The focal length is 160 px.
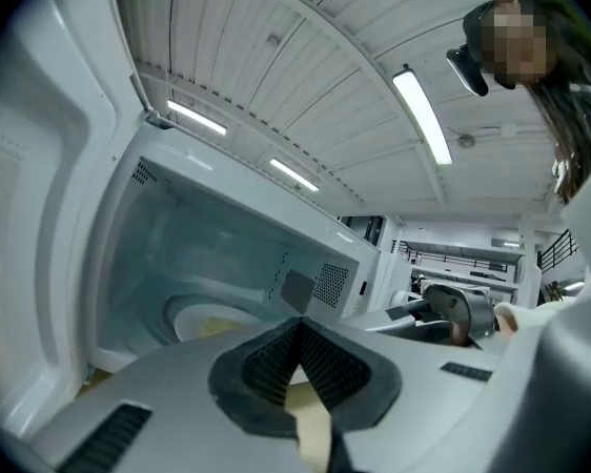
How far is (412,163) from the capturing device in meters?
2.071

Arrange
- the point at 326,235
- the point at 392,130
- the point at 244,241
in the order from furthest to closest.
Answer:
the point at 392,130 → the point at 244,241 → the point at 326,235

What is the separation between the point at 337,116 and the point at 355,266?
246.1cm

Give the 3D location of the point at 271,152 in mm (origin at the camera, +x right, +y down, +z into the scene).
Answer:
(-507, -1783, 3160)

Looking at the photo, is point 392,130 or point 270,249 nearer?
point 270,249

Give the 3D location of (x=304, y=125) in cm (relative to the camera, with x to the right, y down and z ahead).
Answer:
(13.6, -180.7, 229.3)

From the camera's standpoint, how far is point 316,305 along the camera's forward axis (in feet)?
0.889

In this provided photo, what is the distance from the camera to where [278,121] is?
2.362 metres

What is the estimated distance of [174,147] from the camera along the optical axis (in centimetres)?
10.3

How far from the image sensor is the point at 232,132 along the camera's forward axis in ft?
9.242

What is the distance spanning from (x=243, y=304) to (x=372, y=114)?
2.438 m

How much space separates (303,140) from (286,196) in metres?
3.022

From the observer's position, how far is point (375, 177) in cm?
284.1

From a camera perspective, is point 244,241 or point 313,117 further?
point 313,117

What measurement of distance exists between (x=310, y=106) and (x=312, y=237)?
2.515 m

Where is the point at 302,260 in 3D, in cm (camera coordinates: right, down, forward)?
(1.5, 5.3, 35.1)

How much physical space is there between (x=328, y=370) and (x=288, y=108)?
9.244ft

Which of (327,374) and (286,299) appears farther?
(286,299)

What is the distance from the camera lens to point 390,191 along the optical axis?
3.025 m

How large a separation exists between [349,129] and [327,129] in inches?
13.91

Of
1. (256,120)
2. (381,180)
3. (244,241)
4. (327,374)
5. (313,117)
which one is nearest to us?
(327,374)

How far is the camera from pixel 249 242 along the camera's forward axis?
1.363ft

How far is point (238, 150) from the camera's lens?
11.263 feet
